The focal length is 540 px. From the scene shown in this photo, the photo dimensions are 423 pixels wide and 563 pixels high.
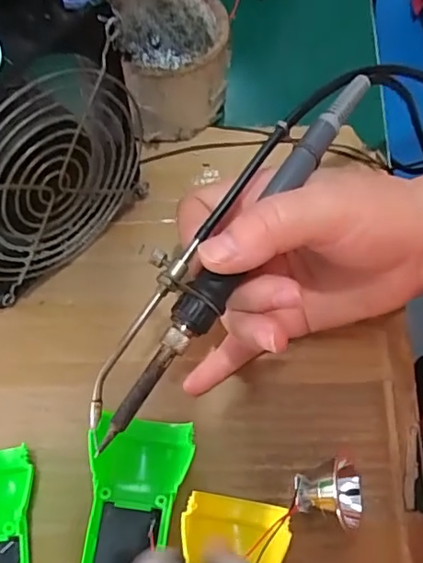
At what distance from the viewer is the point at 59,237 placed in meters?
0.31

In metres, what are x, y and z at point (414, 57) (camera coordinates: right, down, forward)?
(0.519, -0.546, 1.547)

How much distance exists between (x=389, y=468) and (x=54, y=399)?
0.626 ft

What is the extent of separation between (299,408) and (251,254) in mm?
104

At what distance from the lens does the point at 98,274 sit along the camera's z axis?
12.94 inches

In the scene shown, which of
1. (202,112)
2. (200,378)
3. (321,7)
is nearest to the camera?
(200,378)

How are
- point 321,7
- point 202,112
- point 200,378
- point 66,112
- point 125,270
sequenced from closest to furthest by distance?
point 66,112 → point 200,378 → point 125,270 → point 202,112 → point 321,7

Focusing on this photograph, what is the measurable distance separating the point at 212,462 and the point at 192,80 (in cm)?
21.8

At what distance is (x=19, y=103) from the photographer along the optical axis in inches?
9.20

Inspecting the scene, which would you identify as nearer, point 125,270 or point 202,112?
point 125,270

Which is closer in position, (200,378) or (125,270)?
(200,378)

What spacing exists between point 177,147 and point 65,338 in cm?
14.5

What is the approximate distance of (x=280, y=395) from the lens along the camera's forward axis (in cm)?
29.6

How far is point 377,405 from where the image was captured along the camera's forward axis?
29.6 centimetres

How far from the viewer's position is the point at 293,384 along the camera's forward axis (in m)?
0.30

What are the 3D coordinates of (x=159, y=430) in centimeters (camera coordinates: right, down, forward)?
(-2.9, 8.2, 28.1)

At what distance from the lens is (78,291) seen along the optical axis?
0.32 meters

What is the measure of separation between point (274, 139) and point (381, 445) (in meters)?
0.17

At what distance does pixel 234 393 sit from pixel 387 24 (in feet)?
4.59

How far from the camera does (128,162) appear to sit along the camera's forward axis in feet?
1.03

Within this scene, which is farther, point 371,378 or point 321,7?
point 321,7

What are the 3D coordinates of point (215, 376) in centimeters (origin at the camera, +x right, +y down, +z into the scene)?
(0.2, 5.5, 29.4)

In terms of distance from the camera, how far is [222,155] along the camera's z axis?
0.37 m
